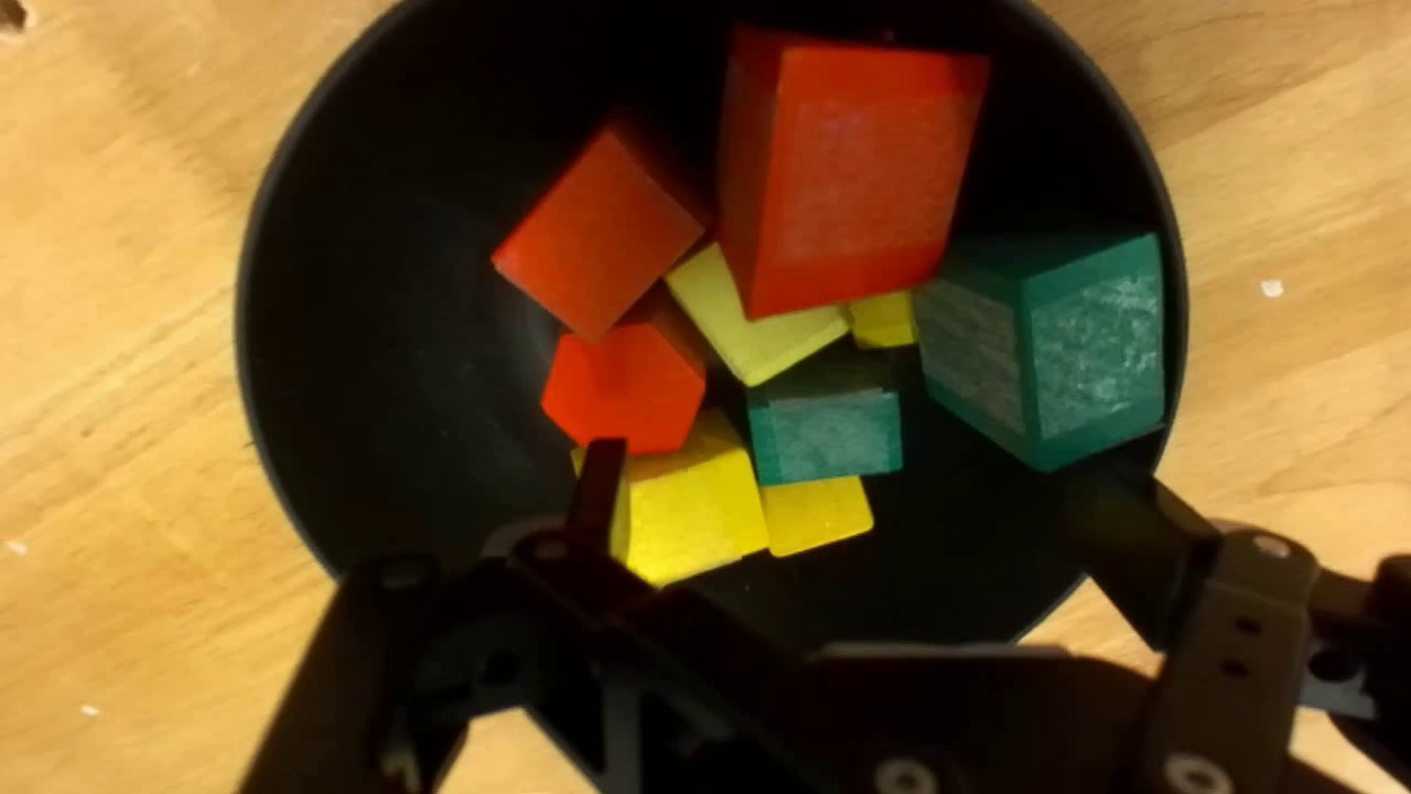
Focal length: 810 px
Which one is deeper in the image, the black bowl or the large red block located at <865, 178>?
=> the black bowl
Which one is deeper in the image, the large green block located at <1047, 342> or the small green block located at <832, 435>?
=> the small green block
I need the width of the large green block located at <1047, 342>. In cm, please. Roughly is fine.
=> approx. 5 centimeters
